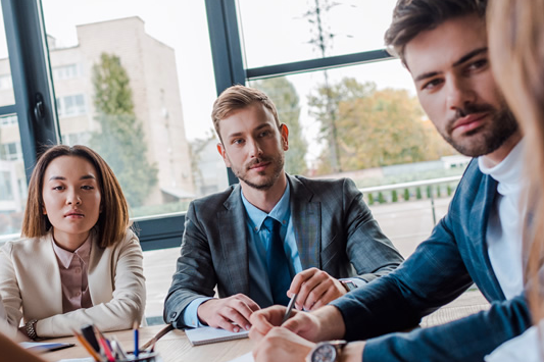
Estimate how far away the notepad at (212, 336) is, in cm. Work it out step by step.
Opposite edges: (188, 338), (247, 330)
Actual size ≈ 15.2 cm
Size in the image = √((247 - 188)² + (338 - 330)²) = 60 px
Focal length ≈ 760 px
Distance from the camera = focal length × actual size / size in the image = 760 × 15.2 / 60 = 192.5 cm
